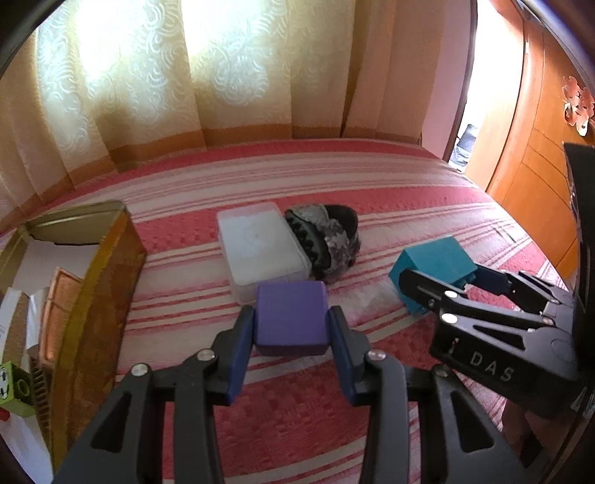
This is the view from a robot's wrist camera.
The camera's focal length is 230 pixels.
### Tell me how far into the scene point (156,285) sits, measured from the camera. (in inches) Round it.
6 inches.

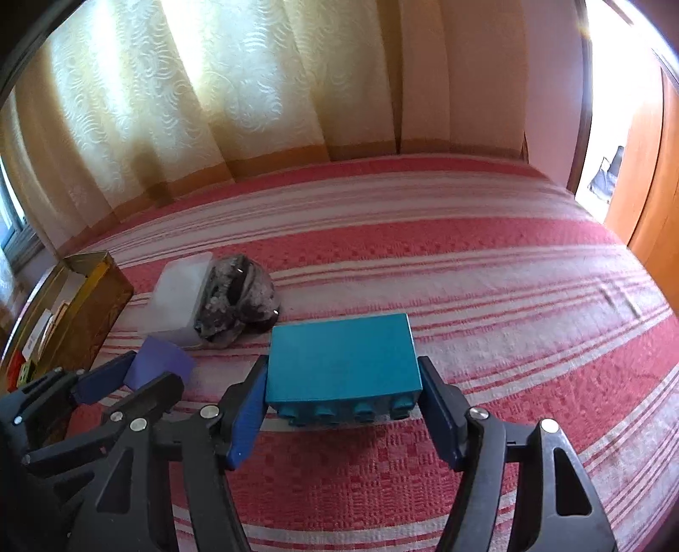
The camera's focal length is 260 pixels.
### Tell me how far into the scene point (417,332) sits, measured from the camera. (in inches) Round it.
6 inches.

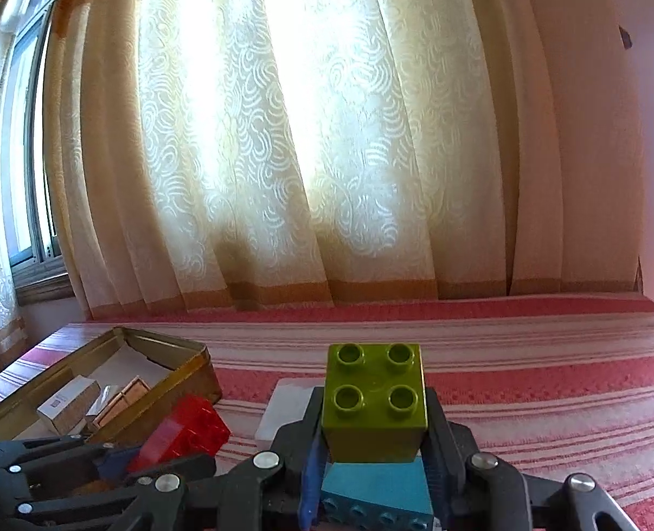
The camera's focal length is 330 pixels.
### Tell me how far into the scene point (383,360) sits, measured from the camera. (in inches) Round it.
4 inches.

